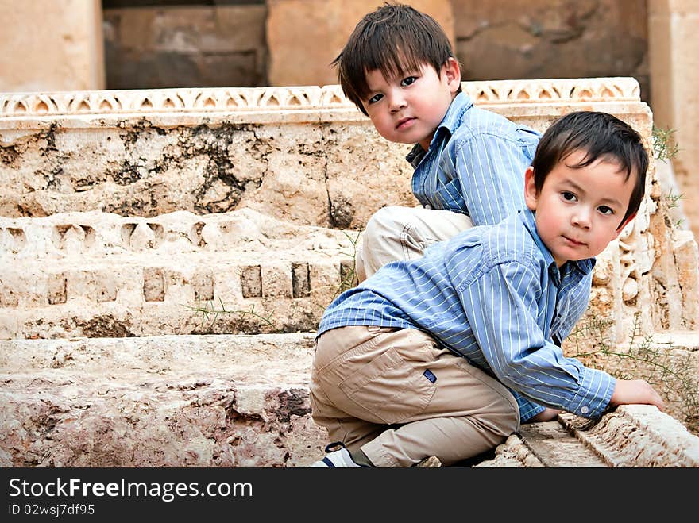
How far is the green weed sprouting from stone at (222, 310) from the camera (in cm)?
569.1
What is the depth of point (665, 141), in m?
7.102
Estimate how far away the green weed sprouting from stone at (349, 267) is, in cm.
573.0
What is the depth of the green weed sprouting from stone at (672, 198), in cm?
693.7
